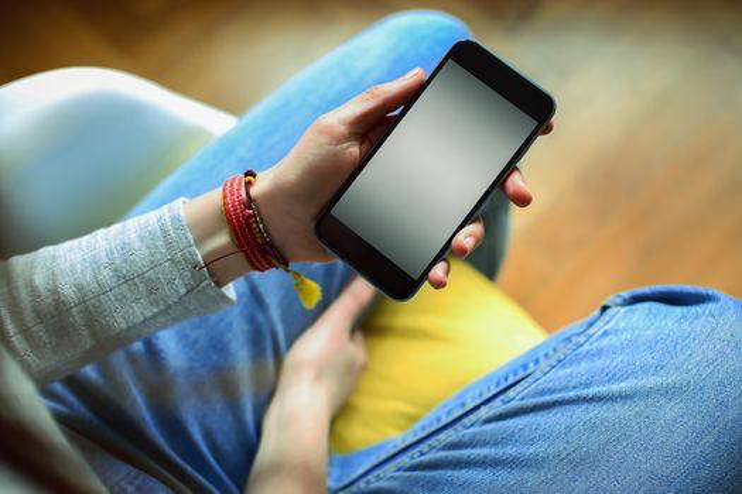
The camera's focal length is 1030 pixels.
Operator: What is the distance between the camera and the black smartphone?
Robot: 58.5 cm
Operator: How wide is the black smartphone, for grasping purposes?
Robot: 6.6 cm
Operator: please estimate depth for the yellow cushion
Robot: 67.7 cm
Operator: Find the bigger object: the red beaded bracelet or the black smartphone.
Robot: The black smartphone
